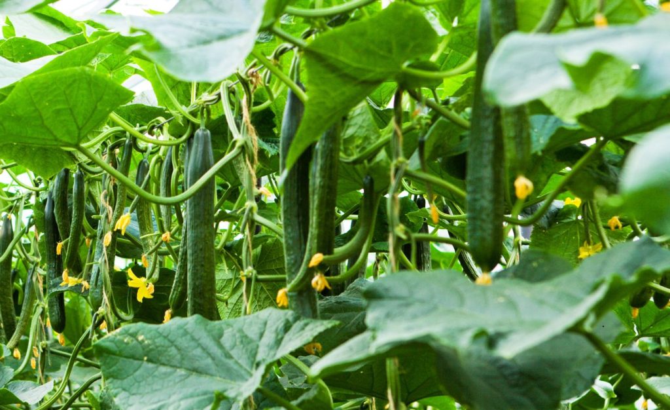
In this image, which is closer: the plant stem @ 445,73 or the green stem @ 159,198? The plant stem is nearer.
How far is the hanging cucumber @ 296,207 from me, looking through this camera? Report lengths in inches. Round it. I'd estimate 58 in.
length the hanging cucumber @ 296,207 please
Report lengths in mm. About 297 mm.
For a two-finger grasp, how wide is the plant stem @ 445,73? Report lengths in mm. Best guess: 8 mm.
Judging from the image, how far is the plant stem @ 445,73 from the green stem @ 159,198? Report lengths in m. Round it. Just about 0.55 m.
